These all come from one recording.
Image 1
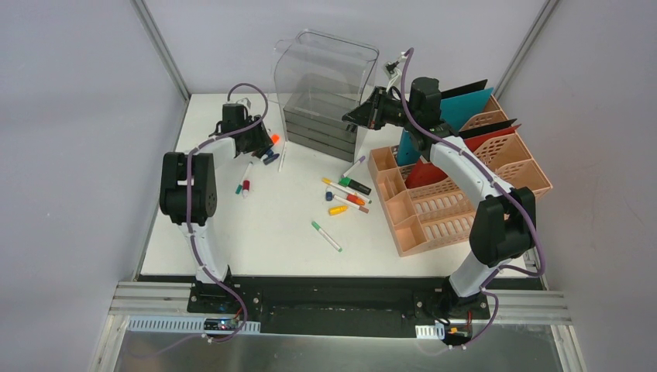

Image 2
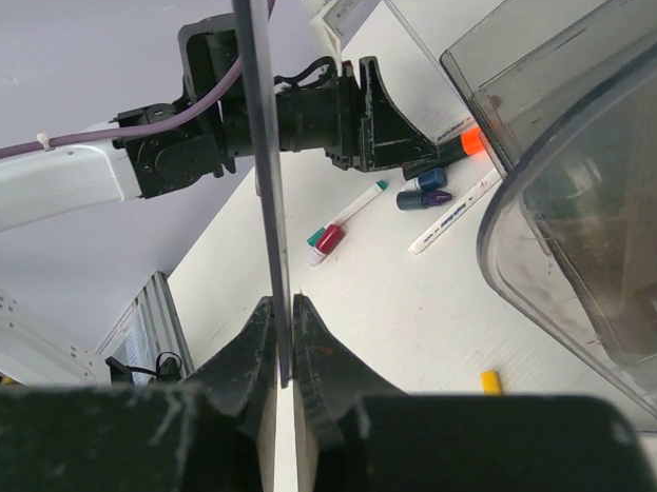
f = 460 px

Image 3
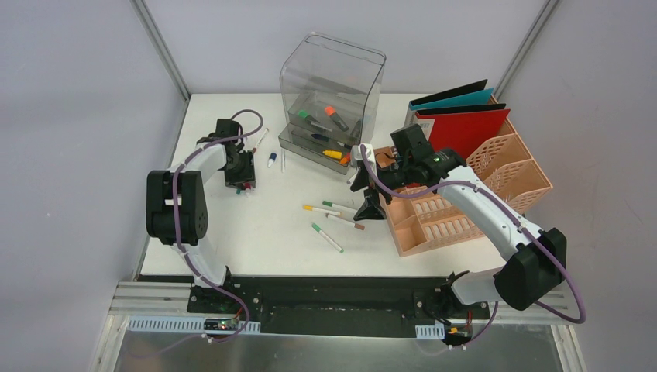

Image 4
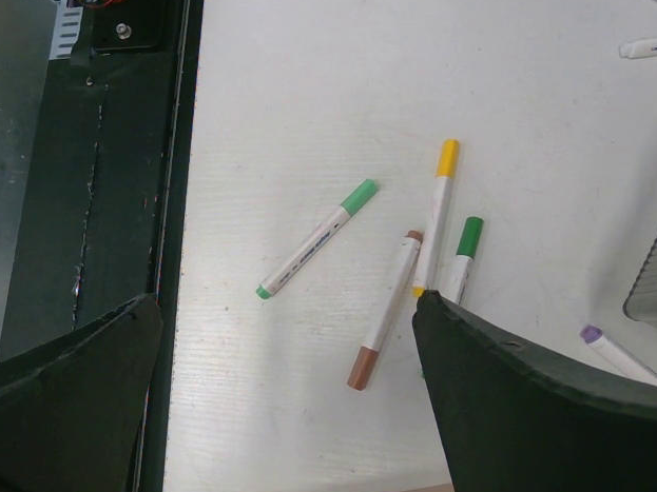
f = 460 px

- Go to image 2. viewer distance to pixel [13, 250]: 0.72 metres.
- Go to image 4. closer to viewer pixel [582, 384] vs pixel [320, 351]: Pixel [582, 384].
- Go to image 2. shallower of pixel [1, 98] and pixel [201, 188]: Pixel [1, 98].
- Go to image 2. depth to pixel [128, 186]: 0.37 metres.
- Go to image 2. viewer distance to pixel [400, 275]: 0.48 metres.
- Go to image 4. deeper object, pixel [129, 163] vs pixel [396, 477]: Pixel [129, 163].
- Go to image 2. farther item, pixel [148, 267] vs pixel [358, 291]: Pixel [148, 267].
